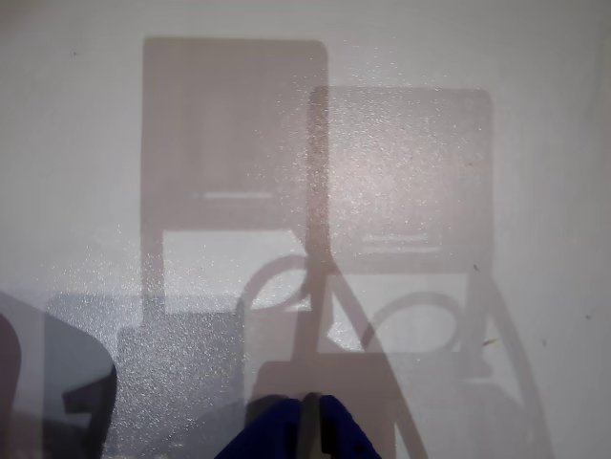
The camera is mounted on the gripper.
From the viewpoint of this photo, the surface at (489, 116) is 8.2cm away.
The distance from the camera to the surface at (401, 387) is 7.9cm.
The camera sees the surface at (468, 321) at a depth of 8.1cm.
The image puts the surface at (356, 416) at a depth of 7.8cm.
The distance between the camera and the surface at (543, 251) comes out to 8.2cm.
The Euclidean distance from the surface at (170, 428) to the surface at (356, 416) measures 4.3cm.
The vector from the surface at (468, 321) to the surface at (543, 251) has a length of 2.6cm.
